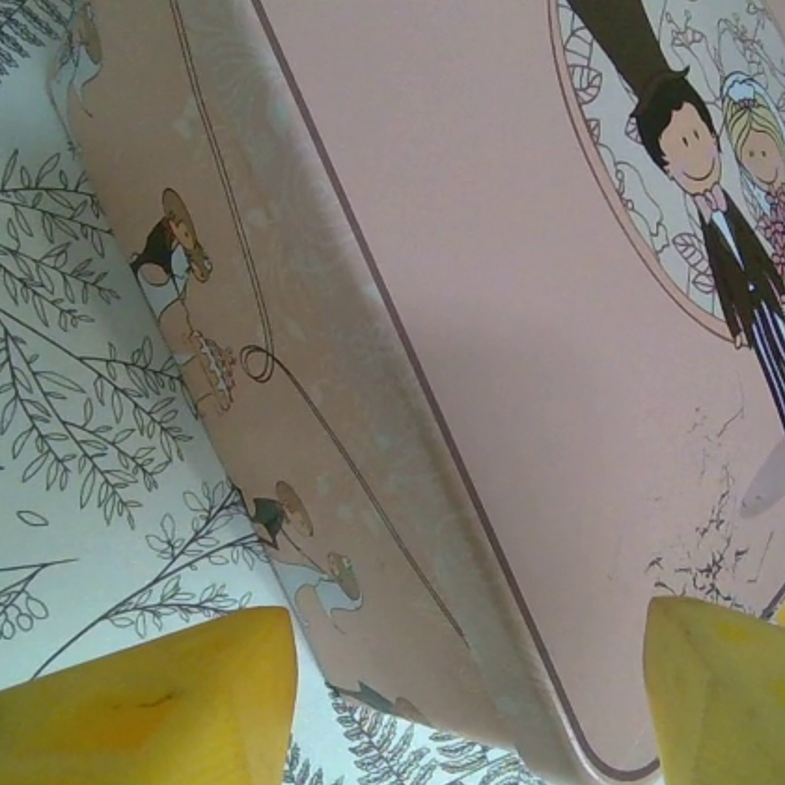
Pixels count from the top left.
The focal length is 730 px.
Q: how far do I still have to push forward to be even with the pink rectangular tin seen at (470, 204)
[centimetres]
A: 5.2 cm
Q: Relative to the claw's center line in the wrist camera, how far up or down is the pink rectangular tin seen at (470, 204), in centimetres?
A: up: 4.4 cm
